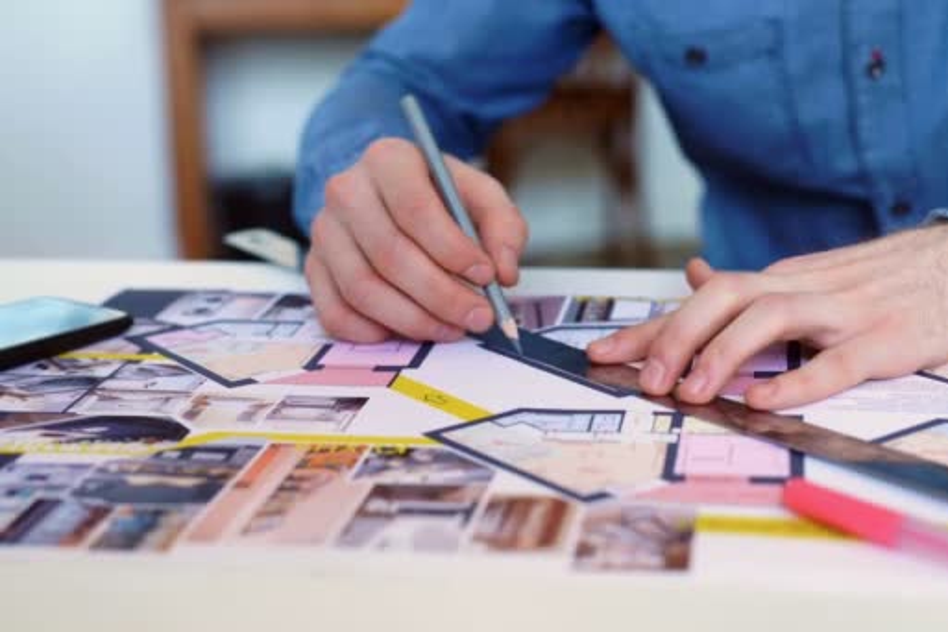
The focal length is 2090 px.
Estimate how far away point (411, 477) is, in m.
0.741
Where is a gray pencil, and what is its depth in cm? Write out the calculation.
Location: (457, 209)
Opposite edges: (407, 95), (522, 353)
Span in pixels = √((522 − 407)² + (353 − 95)²) = 282 px
True span ≈ 12.5 cm
Distance = focal length × true span / span in pixels = 2090 × 12.5 / 282 = 92.6 cm
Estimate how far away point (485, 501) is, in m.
0.724
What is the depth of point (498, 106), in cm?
127.6
